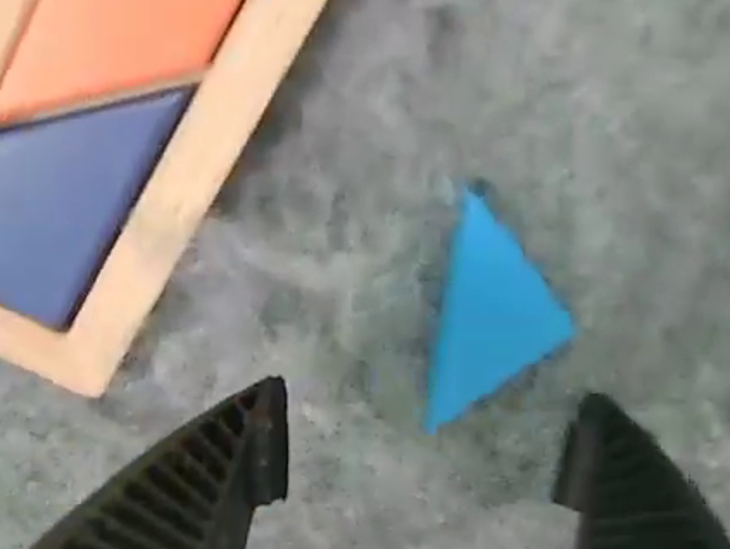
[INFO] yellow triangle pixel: can't see any yellow triangle
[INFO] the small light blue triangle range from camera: 0.141 meters
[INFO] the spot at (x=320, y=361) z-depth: 0.149 meters
